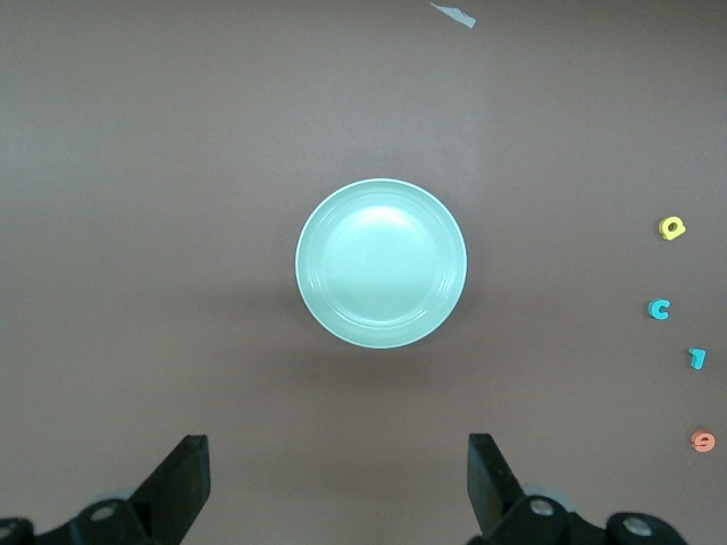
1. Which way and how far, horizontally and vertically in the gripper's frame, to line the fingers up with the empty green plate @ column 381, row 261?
The alignment correction needed for the empty green plate @ column 381, row 261 in the gripper's frame is 2.6 cm to the right and 4.9 cm up.
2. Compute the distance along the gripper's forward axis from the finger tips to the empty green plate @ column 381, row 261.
It's 37.0 cm.
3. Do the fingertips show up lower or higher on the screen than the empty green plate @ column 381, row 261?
In the picture, the fingertips appear lower than the empty green plate @ column 381, row 261.
